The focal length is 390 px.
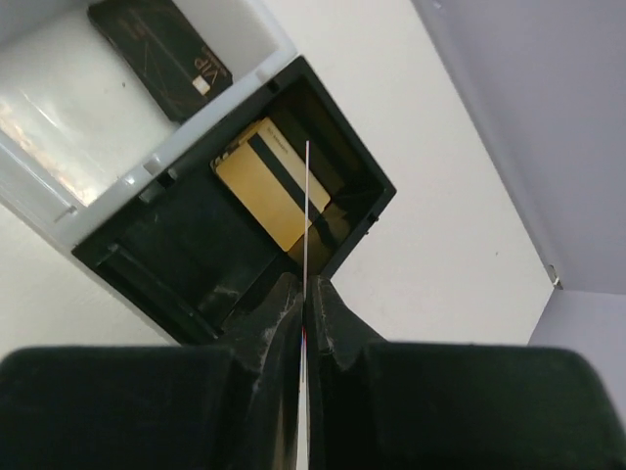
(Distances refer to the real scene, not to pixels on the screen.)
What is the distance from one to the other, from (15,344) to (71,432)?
0.255 meters

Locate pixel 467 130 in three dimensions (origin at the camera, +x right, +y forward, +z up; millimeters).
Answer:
(194, 475, 126)

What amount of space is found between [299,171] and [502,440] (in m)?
0.302

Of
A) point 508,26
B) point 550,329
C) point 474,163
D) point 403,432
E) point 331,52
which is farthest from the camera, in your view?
point 550,329

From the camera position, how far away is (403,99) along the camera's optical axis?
0.414 meters

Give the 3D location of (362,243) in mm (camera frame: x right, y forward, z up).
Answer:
(50, 375, -11)

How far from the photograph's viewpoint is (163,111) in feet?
0.869

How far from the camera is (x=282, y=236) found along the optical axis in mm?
311

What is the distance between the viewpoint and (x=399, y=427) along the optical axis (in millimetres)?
29

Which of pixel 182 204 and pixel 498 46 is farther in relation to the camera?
pixel 498 46

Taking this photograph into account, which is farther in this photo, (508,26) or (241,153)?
(508,26)

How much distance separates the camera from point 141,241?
263mm

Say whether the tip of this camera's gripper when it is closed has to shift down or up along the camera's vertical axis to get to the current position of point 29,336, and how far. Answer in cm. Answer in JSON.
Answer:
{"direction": "down", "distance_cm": 4.4}

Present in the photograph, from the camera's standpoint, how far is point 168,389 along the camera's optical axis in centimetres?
3.1

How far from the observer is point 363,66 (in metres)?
0.385

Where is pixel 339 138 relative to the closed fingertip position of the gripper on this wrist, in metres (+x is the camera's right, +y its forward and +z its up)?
(0.024, 0.128, 0.086)

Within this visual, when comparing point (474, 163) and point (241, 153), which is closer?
point (241, 153)

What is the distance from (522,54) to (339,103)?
8.92 inches

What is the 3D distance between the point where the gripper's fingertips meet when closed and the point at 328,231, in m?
0.152

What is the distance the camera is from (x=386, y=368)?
32mm

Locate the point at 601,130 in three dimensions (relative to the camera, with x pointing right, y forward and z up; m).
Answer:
(0.320, 0.419, 0.112)

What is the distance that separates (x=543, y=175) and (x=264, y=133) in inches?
15.66

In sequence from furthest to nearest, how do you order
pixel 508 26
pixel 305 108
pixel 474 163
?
1. pixel 474 163
2. pixel 508 26
3. pixel 305 108

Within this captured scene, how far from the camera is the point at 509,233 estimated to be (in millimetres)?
516

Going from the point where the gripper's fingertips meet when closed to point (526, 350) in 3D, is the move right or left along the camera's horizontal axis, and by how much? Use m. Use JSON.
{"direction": "right", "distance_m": 0.021}

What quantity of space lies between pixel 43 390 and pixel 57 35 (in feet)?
0.934

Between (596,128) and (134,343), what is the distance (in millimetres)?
503
